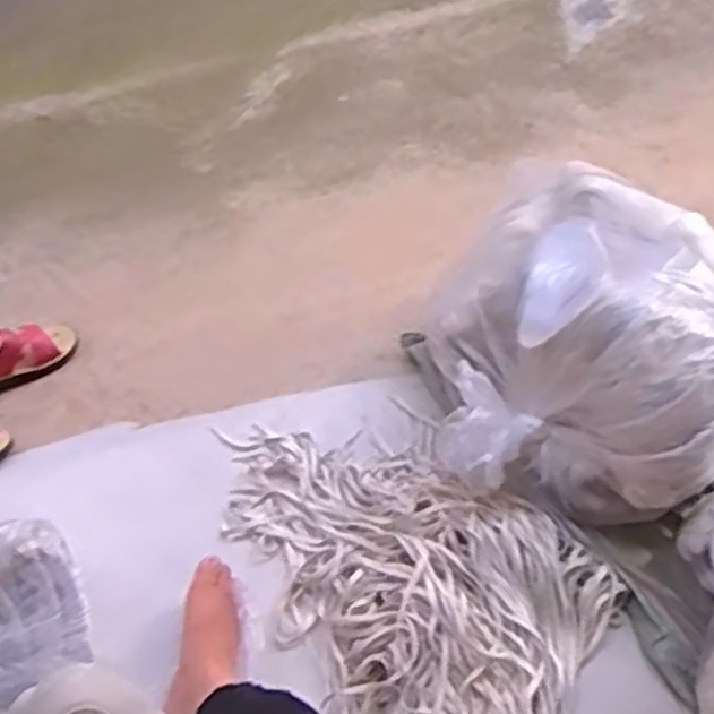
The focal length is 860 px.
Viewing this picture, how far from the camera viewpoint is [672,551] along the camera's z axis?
1.081m

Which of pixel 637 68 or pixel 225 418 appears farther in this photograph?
pixel 637 68

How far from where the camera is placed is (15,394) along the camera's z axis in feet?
4.320

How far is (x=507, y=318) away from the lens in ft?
3.552

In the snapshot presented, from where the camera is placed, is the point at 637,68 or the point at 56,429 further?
the point at 637,68

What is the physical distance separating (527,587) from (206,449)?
0.481 metres

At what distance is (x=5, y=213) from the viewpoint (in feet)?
5.315

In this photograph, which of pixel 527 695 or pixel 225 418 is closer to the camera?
pixel 527 695

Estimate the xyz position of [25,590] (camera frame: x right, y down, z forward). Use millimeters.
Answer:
(-359, 253, 936)

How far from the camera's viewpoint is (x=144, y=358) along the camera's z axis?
134.8 centimetres

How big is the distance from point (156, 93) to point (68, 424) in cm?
93.6

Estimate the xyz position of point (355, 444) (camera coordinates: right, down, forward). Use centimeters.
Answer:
(-0.1, 12.3, 120.8)

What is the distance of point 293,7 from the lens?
2163 millimetres

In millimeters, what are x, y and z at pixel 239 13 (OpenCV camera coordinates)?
(-295, -864, 2178)

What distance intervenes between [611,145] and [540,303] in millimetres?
846

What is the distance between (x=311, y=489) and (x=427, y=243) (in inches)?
21.08

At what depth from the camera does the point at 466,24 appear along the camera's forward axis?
83.61 inches

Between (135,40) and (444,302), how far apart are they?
135.2 centimetres

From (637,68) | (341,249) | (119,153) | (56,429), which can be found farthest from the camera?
(637,68)

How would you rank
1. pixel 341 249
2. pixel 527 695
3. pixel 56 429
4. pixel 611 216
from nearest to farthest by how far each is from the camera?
pixel 527 695 < pixel 611 216 < pixel 56 429 < pixel 341 249

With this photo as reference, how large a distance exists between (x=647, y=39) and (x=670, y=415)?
1395 mm

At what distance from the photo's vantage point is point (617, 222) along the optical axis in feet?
3.721

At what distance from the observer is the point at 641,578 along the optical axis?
1.054 m
